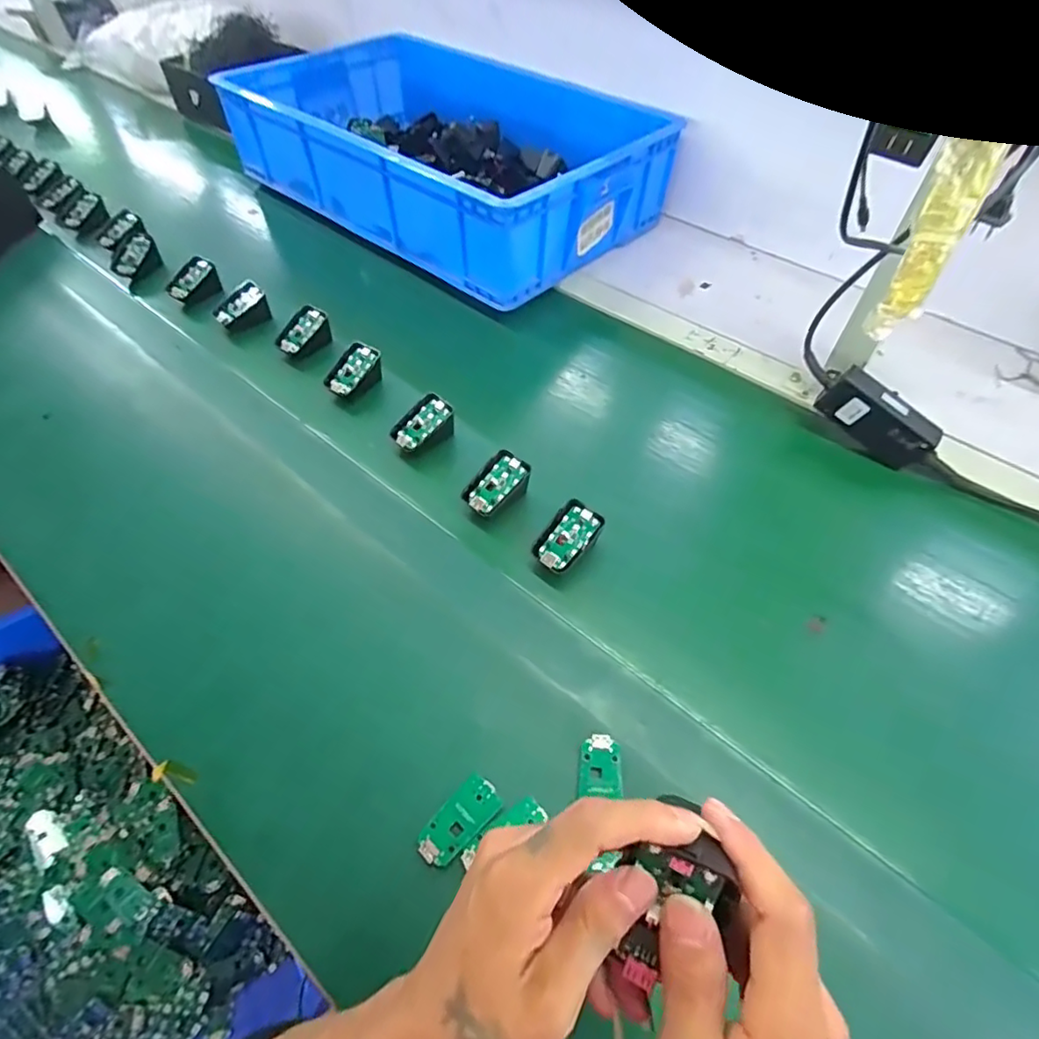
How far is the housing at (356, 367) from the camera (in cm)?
67.8
